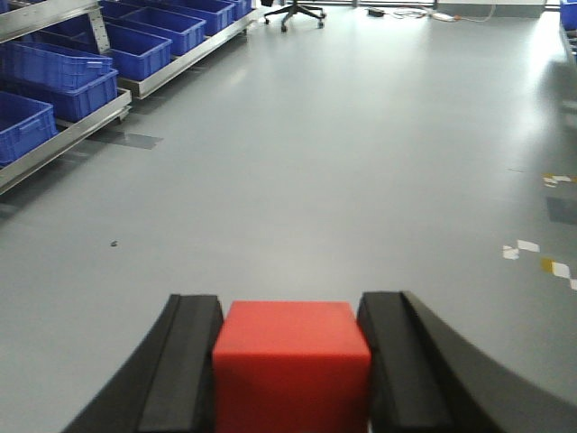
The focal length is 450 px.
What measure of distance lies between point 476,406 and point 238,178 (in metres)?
2.089

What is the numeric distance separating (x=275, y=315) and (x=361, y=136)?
2.418 meters

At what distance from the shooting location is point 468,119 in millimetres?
2696

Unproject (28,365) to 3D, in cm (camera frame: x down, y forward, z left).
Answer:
(43.4, 119.6, 69.0)

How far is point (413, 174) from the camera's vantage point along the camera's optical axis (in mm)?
2045

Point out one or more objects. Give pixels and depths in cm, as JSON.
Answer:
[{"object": "grey floor", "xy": [360, 162], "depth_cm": 213.5}, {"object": "red cube", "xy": [291, 374], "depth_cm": 9.7}]

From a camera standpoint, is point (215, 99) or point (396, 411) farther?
point (215, 99)

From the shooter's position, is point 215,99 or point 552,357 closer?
point 552,357

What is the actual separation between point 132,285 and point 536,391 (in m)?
1.509

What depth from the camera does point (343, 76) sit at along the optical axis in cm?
311.6

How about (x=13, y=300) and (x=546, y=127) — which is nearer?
(x=13, y=300)

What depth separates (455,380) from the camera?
79mm

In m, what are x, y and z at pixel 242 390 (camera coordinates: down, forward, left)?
(0.042, 0.100, 0.010)

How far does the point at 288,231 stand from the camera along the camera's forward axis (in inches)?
70.49

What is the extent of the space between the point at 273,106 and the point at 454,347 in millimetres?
2816

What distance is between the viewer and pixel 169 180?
201.4cm

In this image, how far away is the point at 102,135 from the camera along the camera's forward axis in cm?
243.2

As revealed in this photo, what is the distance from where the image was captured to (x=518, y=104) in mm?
2936
